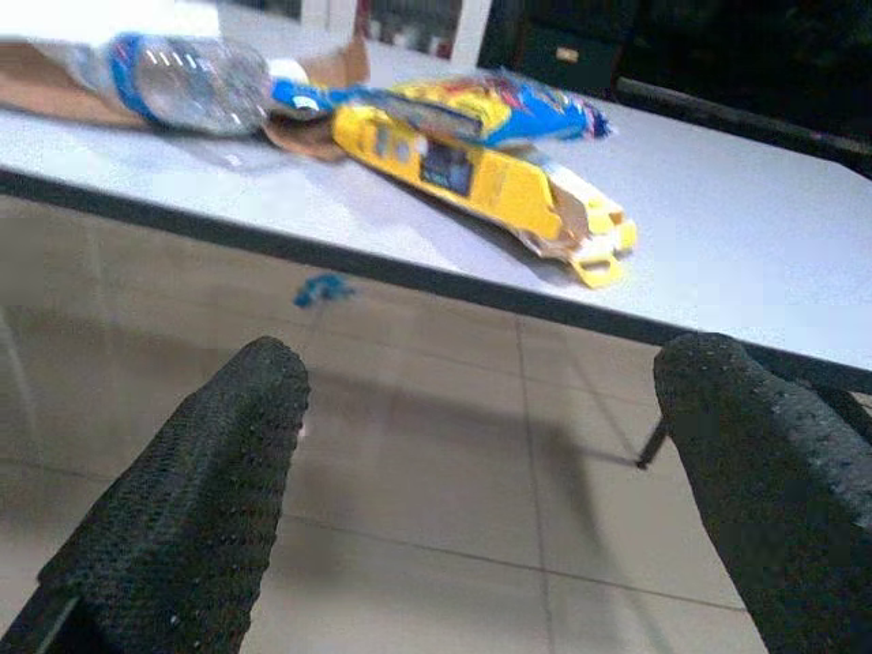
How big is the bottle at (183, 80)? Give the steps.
Actual size ≈ 13.9 cm
Opposite edges: (49, 57), (269, 96)
Size in pixels = √((269 − 49)² + (96 − 57)²) = 223 px
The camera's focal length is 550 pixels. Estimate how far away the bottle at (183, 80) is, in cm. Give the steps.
Distance = focal length × actual size / size in pixels = 550 × 13.9 / 223 = 34.3 cm
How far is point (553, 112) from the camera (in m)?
0.34
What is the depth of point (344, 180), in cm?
34.7
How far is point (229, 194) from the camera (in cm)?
29.9
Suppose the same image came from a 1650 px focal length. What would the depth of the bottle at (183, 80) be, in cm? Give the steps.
Distance = focal length × actual size / size in pixels = 1650 × 13.9 / 223 = 102.8 cm
